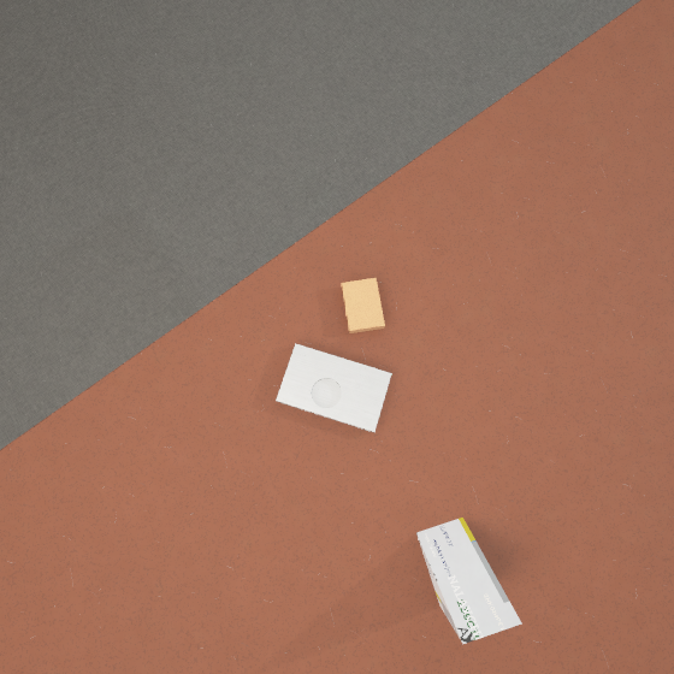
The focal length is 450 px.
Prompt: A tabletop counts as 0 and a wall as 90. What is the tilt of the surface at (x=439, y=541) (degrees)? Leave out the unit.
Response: 51

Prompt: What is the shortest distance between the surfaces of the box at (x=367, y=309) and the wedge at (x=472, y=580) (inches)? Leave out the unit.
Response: 7.7

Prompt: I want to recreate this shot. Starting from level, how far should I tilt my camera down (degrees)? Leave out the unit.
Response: 77

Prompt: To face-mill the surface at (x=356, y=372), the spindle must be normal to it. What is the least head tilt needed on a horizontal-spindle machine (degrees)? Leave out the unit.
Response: 90

